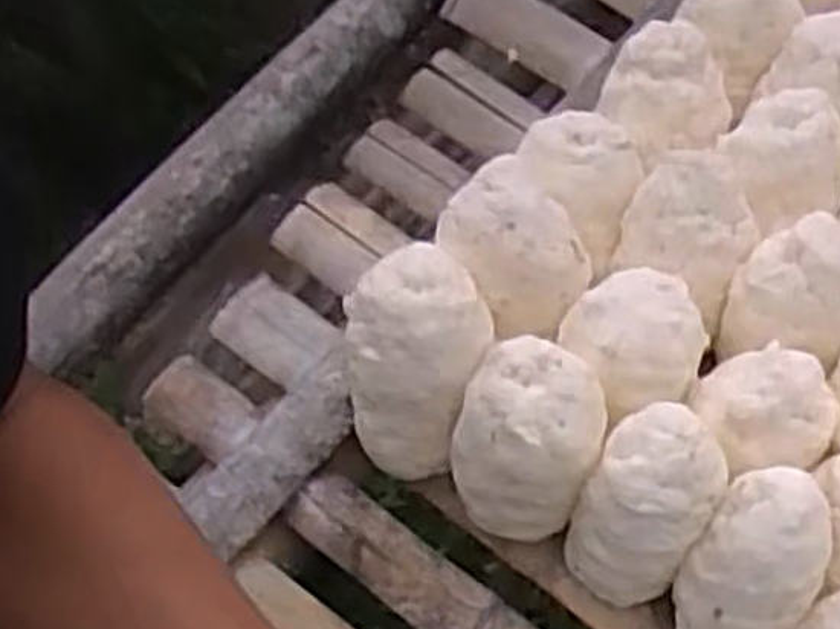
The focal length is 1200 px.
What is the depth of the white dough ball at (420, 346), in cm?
63.5
